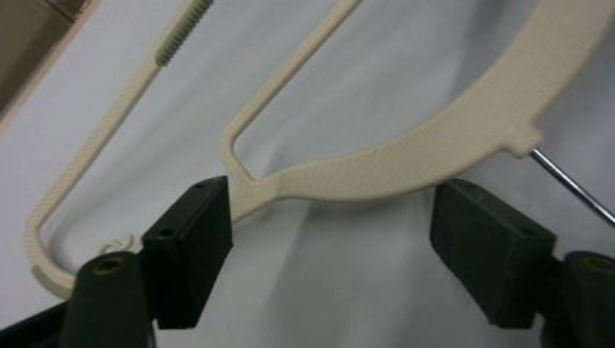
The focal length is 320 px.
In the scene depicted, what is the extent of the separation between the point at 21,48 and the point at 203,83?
1535mm

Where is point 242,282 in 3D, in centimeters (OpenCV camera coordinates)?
(-2.6, 4.4, 12.8)

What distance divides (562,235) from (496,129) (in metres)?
0.04

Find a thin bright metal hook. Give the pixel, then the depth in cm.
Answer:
(569,180), 9.4 cm

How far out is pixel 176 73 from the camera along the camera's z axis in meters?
0.21

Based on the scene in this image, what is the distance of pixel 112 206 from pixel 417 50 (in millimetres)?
182

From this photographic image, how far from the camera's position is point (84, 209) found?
18.9cm

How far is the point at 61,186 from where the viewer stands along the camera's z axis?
0.19 metres

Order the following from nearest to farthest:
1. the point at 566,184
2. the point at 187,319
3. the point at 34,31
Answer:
the point at 187,319 < the point at 566,184 < the point at 34,31

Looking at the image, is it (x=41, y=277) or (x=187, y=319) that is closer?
(x=187, y=319)

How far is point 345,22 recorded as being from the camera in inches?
6.43

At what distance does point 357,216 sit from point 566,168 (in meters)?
0.07

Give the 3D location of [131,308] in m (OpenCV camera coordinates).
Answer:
(-0.030, 0.023, 0.054)

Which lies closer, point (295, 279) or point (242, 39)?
point (295, 279)

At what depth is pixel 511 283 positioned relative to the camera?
6.5cm

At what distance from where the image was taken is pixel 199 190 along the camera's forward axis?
9.1 centimetres

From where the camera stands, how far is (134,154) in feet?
0.63

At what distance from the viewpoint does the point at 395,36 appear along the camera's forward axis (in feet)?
0.48
